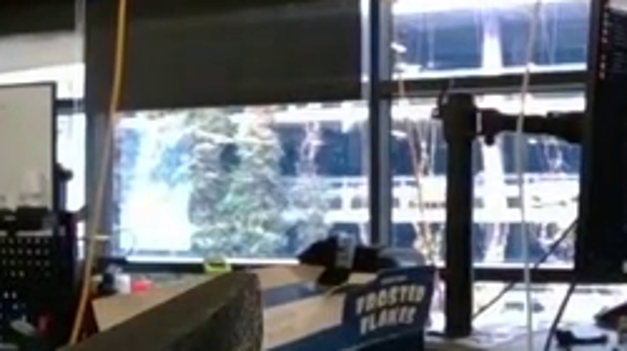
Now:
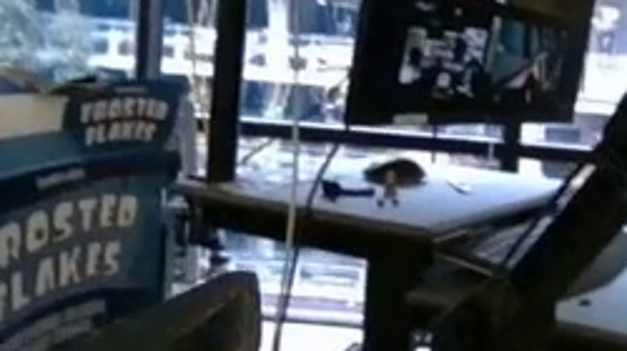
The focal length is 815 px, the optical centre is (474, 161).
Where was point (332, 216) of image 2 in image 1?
out of view
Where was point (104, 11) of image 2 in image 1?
[337, 170]
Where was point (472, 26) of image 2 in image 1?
out of view
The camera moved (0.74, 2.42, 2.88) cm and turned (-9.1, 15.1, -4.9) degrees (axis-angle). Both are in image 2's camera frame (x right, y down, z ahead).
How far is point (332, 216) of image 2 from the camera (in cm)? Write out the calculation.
Match in image 1: out of view, so can't triangulate
Depth ≈ 113.5 cm
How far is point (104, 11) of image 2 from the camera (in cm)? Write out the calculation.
Match in image 1: (337, 170)
Lens distortion: small
With the camera's turn undone = (337, 170) rotated by (9.1, -15.1, 4.9) degrees = (102, 11)
Shift in x = 102 - 104 = -2 px, too small to triangulate
Depth ≈ 314.8 cm
